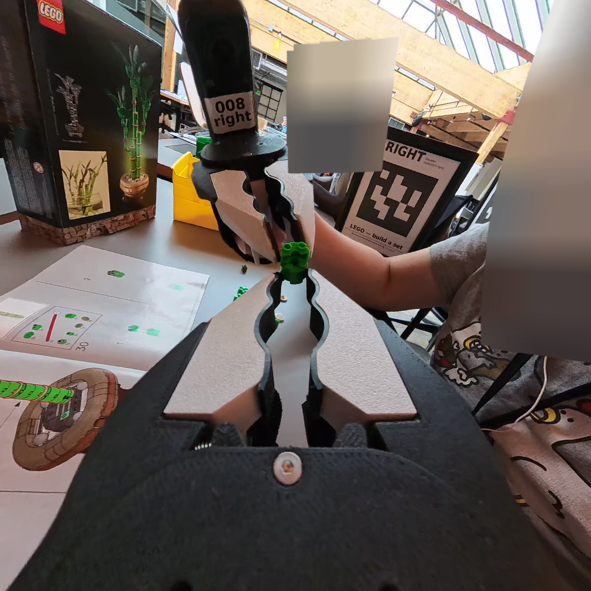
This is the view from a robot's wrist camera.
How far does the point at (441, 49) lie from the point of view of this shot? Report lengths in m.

4.632 m

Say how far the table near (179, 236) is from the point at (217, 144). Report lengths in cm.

29.5 cm

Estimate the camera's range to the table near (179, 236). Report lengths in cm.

46.7 cm

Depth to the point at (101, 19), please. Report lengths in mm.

275 mm

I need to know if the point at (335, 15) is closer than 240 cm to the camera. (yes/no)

no

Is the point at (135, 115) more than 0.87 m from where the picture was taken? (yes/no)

no

